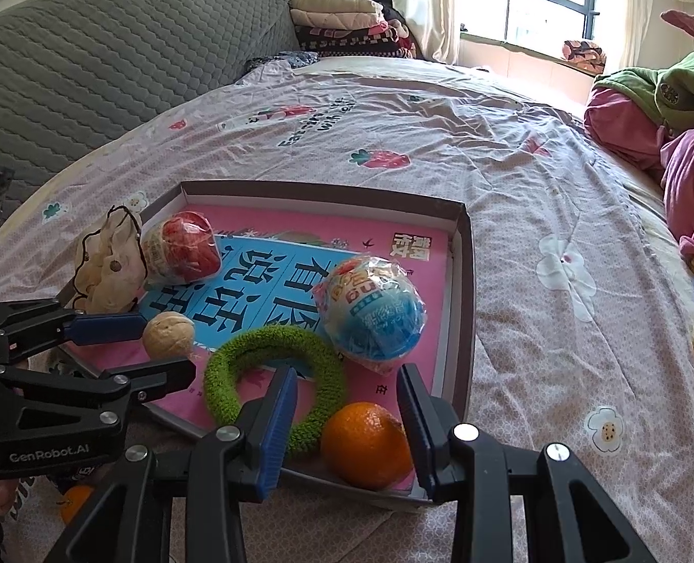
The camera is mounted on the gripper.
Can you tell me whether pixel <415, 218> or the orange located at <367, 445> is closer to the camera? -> The orange located at <367, 445>.
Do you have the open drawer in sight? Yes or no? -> No.
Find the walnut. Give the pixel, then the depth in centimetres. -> <168, 334>, 15.9 cm
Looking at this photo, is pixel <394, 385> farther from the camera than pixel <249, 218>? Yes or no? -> No.
